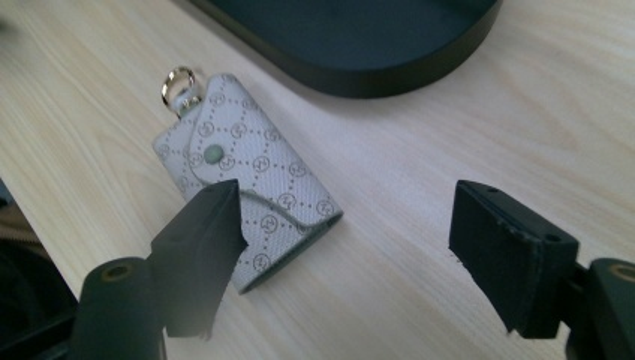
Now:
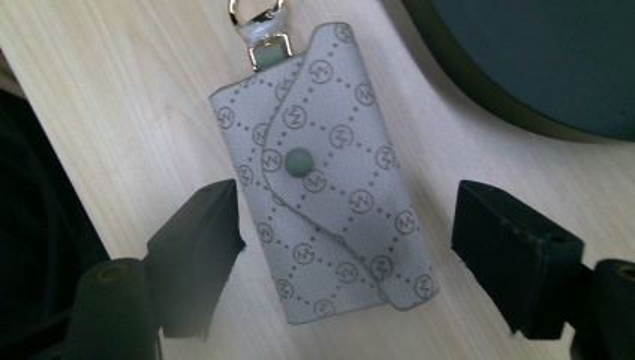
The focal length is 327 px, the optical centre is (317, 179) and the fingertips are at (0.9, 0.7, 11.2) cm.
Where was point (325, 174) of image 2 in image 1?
[233, 156]
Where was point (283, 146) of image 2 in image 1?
[202, 148]
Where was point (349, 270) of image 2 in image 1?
[270, 221]
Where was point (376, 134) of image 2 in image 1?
[262, 122]
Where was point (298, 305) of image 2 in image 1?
[242, 268]
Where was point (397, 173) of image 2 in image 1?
[283, 142]
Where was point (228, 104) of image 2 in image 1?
[164, 142]
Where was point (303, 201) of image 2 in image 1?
[221, 177]
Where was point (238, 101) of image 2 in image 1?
[171, 138]
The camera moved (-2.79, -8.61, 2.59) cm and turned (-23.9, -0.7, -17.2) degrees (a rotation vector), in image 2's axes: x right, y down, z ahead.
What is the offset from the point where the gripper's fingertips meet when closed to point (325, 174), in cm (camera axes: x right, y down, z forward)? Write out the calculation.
In image 1: (233, 156)
Lens distortion: small
With the camera's turn undone = (233, 156) rotated by (23.9, 0.7, 17.2) degrees = (260, -20)
Parallax in y = -20 - 174 = -194 px
Pixels from centre = -20 - 179 = -199 px
Depth = (focal length × move down - pixels from centre × move ahead) / parallax = (327 × (-8.61) - (-199) × 2.59) / (-194) = (-2815.47 - (-515.41)) / (-194) = -2300.06 / (-194) = 11.9 cm
Right of the camera = (x - centre x) × depth / focal length = (325 - 317) × 11.9 / 327 = 0.3 cm
Down from the camera = (y - centre y) × depth / focal length = (174 - 179) × 11.9 / 327 = -0.2 cm
From the fingertips = (right, down, depth) - fingertips = (0.3, -0.2, 11.9) - (0.9, 0.7, 11.2) = (-0.6, -0.9, 0.7) cm
If I closed now, would that point be between the fingertips? maybe
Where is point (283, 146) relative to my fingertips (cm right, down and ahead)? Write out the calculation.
In image 1: (202, 148)
Lens distortion: small
With the camera's turn undone = (202, 148) rotated by (23.9, 0.7, 17.2) degrees = (227, -42)
Parallax in y = -42 - 146 = -188 px
Pixels from centre = -42 - 179 = -221 px
Depth = (focal length × move down - pixels from centre × move ahead) / parallax = (327 × (-8.61) - (-221) × 2.59) / (-188) = (-2815.47 - (-572.39)) / (-188) = -2243.08 / (-188) = 11.9 cm
Right of the camera = (x - centre x) × depth / focal length = (283 - 317) × 11.9 / 327 = -1.2 cm
Down from the camera = (y - centre y) × depth / focal length = (146 - 179) × 11.9 / 327 = -1.2 cm
From the fingertips = (right, down, depth) - fingertips = (-1.2, -1.2, 11.9) - (0.9, 0.7, 11.2) = (-2.1, -1.9, 0.7) cm
If I closed now, would that point be between the fingertips? maybe
